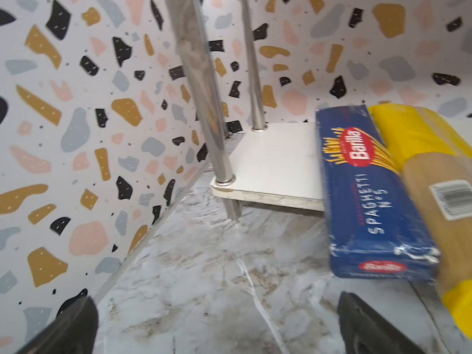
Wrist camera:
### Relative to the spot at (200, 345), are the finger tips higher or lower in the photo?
higher

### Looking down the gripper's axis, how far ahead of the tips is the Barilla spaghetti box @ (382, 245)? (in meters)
0.072

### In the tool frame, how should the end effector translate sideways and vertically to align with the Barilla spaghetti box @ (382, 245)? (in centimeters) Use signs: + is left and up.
(-12.0, -3.4)

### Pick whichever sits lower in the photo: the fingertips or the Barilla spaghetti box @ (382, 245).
the fingertips

